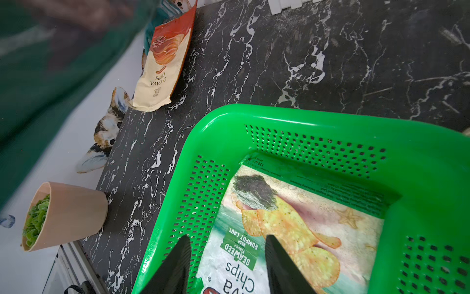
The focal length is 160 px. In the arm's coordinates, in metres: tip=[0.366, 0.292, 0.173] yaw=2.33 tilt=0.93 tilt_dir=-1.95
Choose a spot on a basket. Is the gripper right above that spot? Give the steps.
Basket: at (412, 156)
Where the gripper would land: (281, 228)
Gap right in the picture ≈ 0.112 m
Gap up in the picture ≈ 0.053 m
Picture right, in the arm's axes = (cos(yaw), sin(yaw)) = (cos(2.33), sin(2.33)) = (-0.688, 0.725)
Picture up, in the arm's axes = (-sin(yaw), cos(yaw)) = (-0.725, -0.688)
Move = gap right × picture right + gap up × picture up = 0.112 × (-0.688, 0.725) + 0.053 × (-0.725, -0.688) = (-0.115, 0.045) m
Target = tip + move = (0.366, 0.292) + (-0.115, 0.045) = (0.251, 0.337) m
Distance to move = √((-0.115)² + 0.045²) = 0.123 m
Lined up (within 0.02 m)? 0.123 ≥ 0.02, so no
